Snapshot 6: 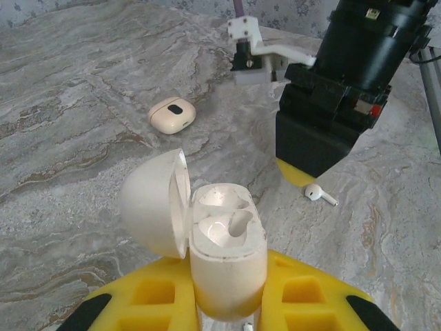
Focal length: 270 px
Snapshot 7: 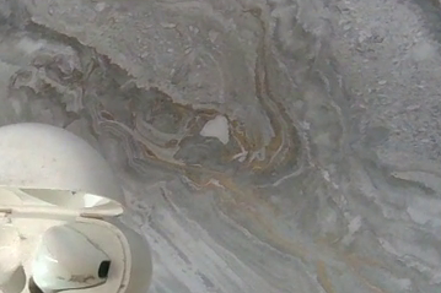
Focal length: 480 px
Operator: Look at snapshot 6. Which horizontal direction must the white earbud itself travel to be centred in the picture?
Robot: left
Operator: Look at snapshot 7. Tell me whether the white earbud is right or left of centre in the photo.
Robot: left
